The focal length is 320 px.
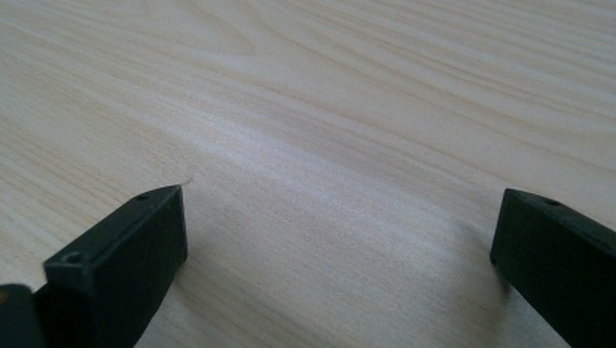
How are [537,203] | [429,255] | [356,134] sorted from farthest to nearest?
[356,134] > [429,255] > [537,203]

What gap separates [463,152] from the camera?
0.114 metres

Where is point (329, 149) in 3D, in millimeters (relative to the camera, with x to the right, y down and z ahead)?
(8, -9, 114)

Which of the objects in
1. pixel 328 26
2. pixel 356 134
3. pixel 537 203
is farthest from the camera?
pixel 328 26

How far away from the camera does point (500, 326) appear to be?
88 mm

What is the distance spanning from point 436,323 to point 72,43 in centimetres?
17.6

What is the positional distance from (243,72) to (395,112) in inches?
2.46

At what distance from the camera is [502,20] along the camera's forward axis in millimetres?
147

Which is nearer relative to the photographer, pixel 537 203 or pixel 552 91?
pixel 537 203

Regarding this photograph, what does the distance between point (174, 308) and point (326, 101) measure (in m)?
0.086

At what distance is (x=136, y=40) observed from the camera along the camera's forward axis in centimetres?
13.9

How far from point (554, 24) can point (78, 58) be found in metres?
0.209

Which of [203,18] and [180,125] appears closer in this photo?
[180,125]

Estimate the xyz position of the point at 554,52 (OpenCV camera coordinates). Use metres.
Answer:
(0.104, -0.051, 0.137)

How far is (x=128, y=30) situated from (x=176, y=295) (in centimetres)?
11.9

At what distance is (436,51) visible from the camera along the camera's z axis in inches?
5.40

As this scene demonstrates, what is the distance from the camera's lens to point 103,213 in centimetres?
10.3

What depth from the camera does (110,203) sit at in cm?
10.5

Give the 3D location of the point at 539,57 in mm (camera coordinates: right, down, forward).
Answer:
(97, -49, 136)

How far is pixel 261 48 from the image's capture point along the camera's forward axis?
13.8 cm

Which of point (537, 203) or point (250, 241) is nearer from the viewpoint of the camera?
point (537, 203)

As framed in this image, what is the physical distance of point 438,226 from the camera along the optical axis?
0.101 meters

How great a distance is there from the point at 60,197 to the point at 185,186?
0.041 meters
